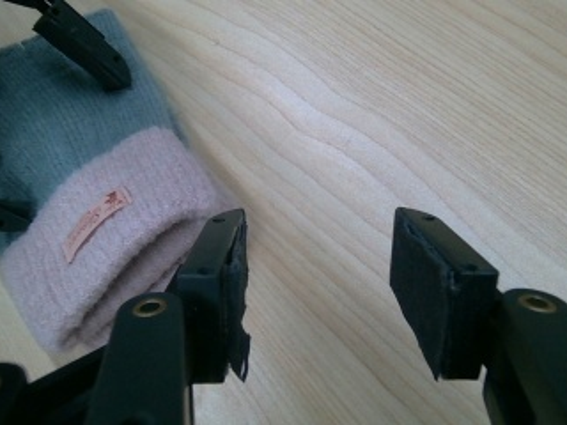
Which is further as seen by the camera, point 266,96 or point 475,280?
point 266,96

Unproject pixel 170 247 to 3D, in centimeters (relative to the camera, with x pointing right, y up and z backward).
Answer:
(-4.3, -1.3, -14.7)

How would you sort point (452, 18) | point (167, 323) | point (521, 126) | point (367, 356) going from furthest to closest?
point (452, 18) > point (521, 126) > point (367, 356) > point (167, 323)

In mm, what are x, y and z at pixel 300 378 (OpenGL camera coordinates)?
(7, -63, -147)

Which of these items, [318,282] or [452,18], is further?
[452,18]

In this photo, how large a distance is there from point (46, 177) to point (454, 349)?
167mm

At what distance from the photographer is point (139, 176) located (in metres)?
0.15

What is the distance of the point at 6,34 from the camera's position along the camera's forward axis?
0.729 feet

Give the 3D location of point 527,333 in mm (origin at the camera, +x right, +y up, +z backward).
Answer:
(38, -19, -60)

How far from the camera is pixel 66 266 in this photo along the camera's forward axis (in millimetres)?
135

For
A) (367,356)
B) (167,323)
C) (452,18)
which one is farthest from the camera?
(452,18)

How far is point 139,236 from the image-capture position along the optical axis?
0.442 ft

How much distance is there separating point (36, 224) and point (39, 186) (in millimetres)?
22

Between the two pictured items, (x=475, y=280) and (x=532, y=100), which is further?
(x=532, y=100)

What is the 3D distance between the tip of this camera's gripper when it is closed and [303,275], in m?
0.05

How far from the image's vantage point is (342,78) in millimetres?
191

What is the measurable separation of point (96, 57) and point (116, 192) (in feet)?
0.22

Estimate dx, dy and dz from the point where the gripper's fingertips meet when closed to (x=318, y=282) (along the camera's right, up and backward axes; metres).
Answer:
(0.004, -0.022, -0.046)

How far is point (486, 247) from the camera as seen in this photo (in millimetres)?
157

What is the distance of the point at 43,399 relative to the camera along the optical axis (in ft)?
0.20

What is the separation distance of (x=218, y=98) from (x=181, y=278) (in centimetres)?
14.1

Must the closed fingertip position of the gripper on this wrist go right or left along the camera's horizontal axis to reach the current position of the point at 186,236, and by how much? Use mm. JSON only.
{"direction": "left", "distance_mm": 48}

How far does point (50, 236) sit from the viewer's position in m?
0.14

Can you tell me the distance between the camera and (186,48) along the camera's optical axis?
0.21m

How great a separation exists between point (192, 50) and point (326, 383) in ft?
0.57

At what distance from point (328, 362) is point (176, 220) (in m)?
0.08

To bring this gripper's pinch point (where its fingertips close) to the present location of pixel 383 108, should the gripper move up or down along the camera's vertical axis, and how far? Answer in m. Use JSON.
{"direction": "up", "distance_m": 0.056}
